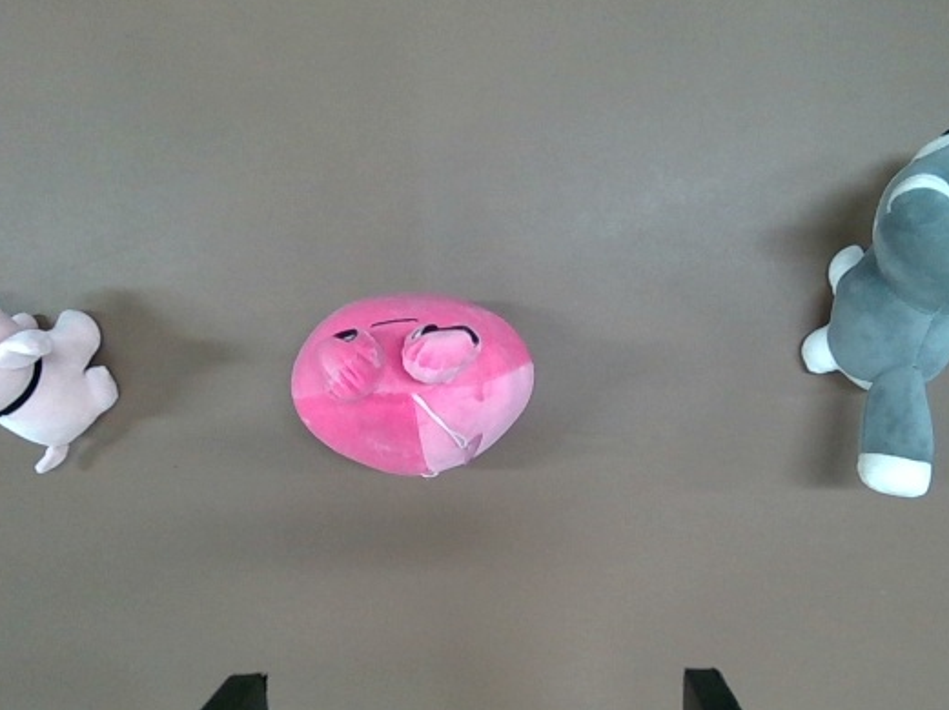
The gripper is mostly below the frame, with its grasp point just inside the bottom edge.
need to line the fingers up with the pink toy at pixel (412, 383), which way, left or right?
left
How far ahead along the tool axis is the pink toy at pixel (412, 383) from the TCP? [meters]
0.335 m.
